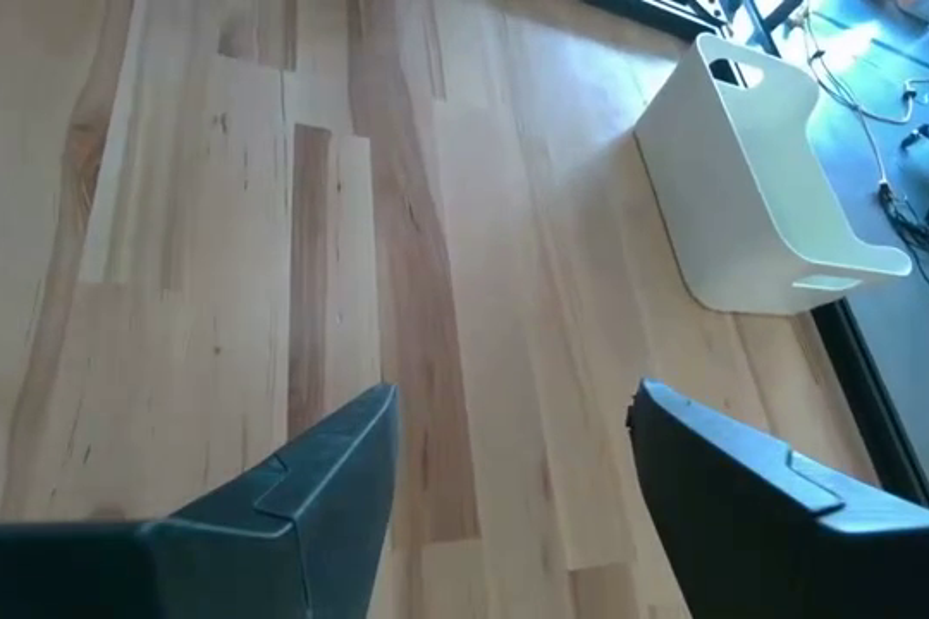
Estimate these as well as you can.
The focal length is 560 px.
From the end effector fingertips to the white basket at (773, 257) it is 29.8 cm.
